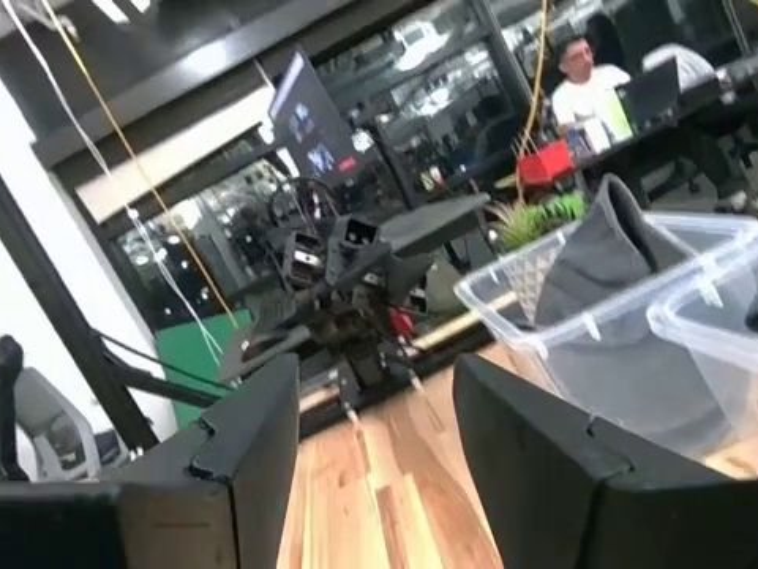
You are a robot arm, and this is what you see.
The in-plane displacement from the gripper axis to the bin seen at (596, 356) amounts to 17.6 cm right and 11.9 cm down.
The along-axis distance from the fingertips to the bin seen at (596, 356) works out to 22.7 cm.
